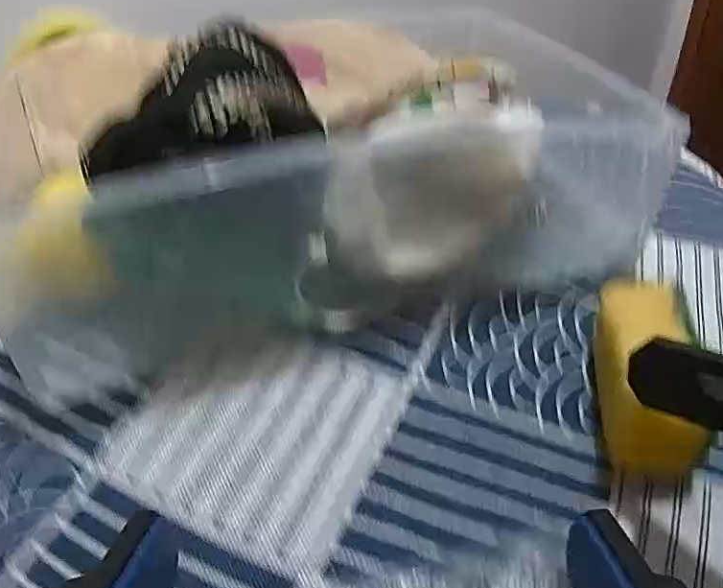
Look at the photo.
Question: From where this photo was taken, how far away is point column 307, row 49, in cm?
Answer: 76.4 centimetres

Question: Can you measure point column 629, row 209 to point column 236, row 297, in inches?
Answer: 6.2 inches

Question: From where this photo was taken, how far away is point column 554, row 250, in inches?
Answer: 8.8 inches

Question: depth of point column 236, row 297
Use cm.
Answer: 18.1 centimetres

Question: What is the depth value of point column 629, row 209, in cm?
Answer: 22.1 centimetres

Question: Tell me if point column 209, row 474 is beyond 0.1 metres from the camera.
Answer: yep

